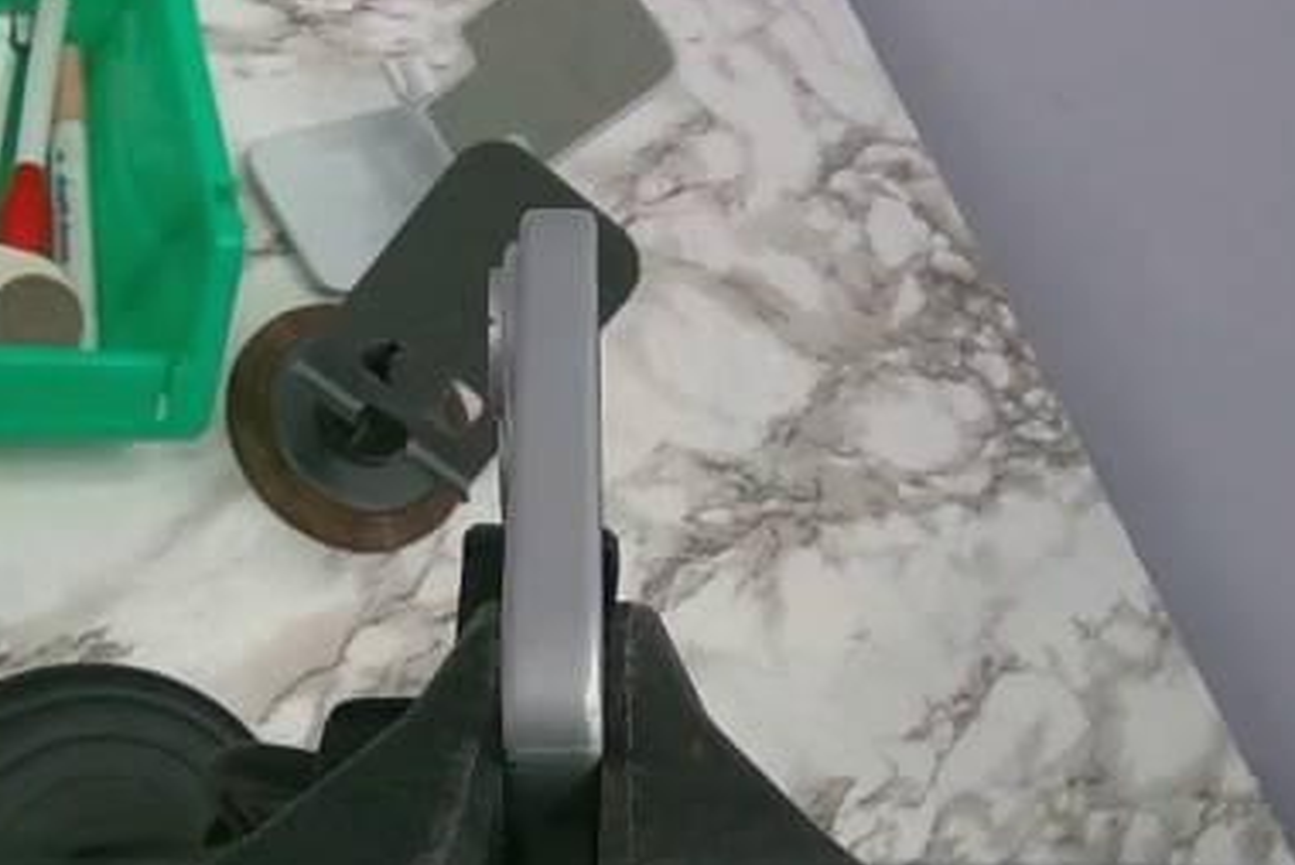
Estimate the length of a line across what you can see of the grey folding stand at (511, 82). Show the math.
Physical span ≈ 15.2 cm
Edge pixels: (284, 230), (636, 1)
Apparent span = sqrt((636 - 284)^2 + (230 - 1)^2) = 420 px
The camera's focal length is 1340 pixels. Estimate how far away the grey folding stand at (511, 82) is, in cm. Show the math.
Distance = focal length * physical span / apparent span = 1340 * 15.2 / 420 = 48.5 cm
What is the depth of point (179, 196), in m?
0.40
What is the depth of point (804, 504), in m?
0.62
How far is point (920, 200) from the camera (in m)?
0.77
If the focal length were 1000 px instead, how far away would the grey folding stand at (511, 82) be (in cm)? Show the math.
Distance = focal length * physical span / apparent span = 1000 * 15.2 / 420 = 36.2 cm
